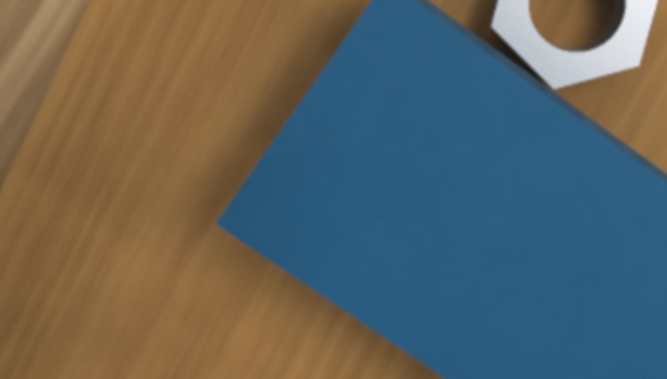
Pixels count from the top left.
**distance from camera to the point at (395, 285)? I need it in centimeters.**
Close to 16.1 centimeters.

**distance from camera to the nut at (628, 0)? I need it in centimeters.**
Close to 17.7 centimeters.

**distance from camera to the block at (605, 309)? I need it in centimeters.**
Close to 15.8 centimeters.

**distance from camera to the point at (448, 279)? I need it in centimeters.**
Close to 16.0 centimeters.

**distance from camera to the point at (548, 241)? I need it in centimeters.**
Close to 15.7 centimeters.

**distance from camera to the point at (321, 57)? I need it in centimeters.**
Close to 19.8 centimeters.

